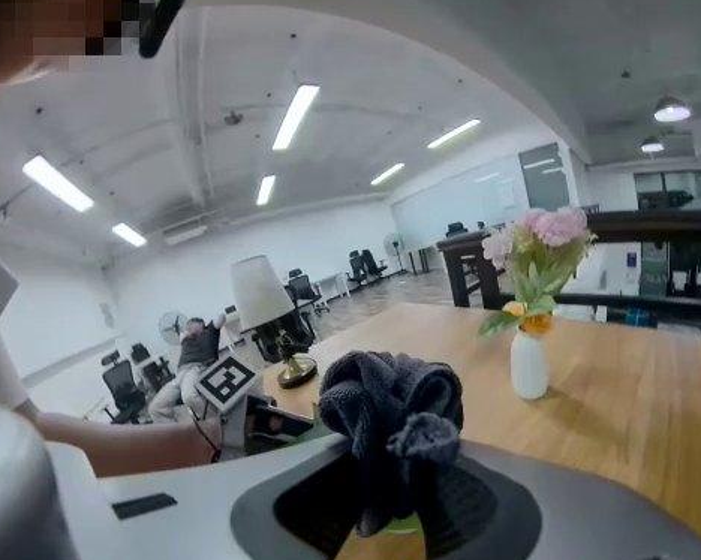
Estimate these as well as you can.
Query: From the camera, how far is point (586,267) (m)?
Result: ~2.06m.
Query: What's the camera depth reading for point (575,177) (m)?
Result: ~2.64m.
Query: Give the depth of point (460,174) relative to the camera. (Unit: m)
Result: ~4.47m.
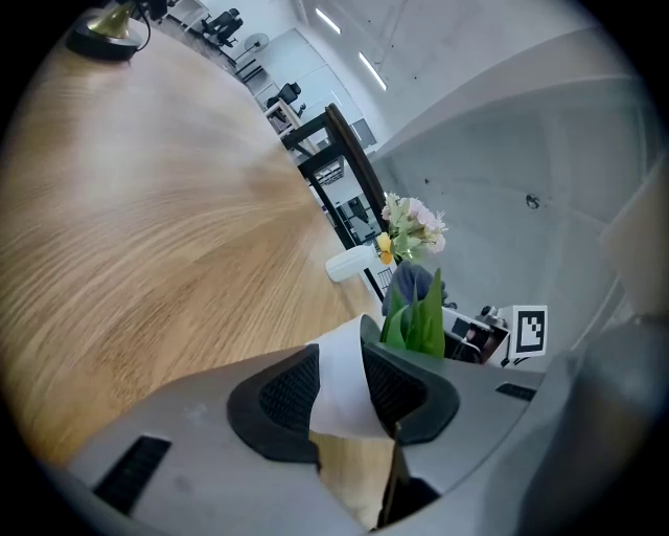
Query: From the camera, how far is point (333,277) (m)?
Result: ~0.37m.
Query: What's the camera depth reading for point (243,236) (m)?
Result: ~0.17m.
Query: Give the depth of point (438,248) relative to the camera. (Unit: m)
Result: ~0.33m.
